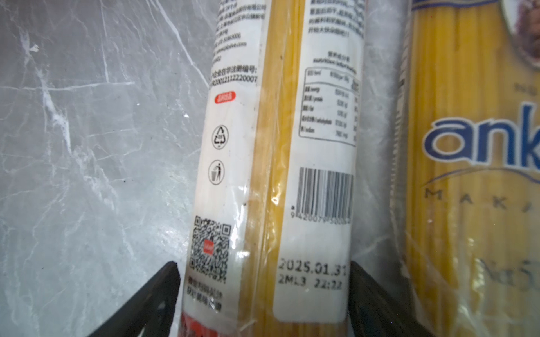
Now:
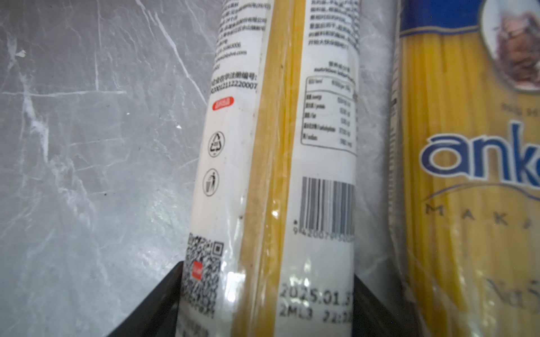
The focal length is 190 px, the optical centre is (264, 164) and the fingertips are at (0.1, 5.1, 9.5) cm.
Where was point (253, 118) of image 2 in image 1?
[254, 111]
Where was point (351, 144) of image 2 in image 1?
[347, 135]
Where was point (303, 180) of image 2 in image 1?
[300, 170]
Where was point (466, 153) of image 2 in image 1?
[470, 138]
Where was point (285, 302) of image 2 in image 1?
[283, 272]
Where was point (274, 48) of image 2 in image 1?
[274, 38]
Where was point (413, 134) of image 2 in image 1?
[418, 119]
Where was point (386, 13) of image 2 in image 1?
out of view
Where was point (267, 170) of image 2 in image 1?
[268, 161]
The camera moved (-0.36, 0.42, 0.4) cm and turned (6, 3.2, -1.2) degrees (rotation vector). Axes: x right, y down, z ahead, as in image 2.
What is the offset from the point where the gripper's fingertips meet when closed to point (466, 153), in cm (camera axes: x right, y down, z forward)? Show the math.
Same point in image 1: (470, 138)
Lens distortion: small
Without the rotation = (470, 138) rotated by (-6, -3.2, 1.2) degrees = (447, 163)
Disparity in x = 447 − 466 = -19 px
Pixels from centre = 447 − 264 = 183 px
Depth = (focal length × move right − pixels from centre × move ahead) / disparity = (190 × (-0.36) − 183 × 0.4) / (-19) = (-68.4 − 73.2) / (-19) = -141.6 / (-19) = 7.5 cm
Right of the camera = (x − centre x) × depth / focal length = (466 − 264) × 7.5 / 190 = 8.0 cm
Down from the camera = (y − centre y) × depth / focal length = (153 − 164) × 7.5 / 190 = -0.4 cm
Offset = (right, down, depth) − fingertips = (8.0, -0.4, 7.5) − (0.1, 5.1, 9.5) = (7.9, -5.5, -2.0) cm
If I closed now, would that point be between the fingertips? no
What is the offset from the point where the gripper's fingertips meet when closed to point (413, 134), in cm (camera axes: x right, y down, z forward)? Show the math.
Same point in image 1: (418, 119)
Lens distortion: small, but non-square pixels can throw off triangulation
Depth by eye ≈ 9.0 cm
Right of the camera = (x − centre x) × depth / focal length = (413 − 264) × 9.0 / 190 = 7.1 cm
Down from the camera = (y − centre y) × depth / focal length = (134 − 164) × 9.0 / 190 = -1.4 cm
Offset = (right, down, depth) − fingertips = (7.1, -1.4, 9.0) − (0.1, 5.1, 9.5) = (7.0, -6.5, -0.5) cm
If I closed now, would that point be between the fingertips? no
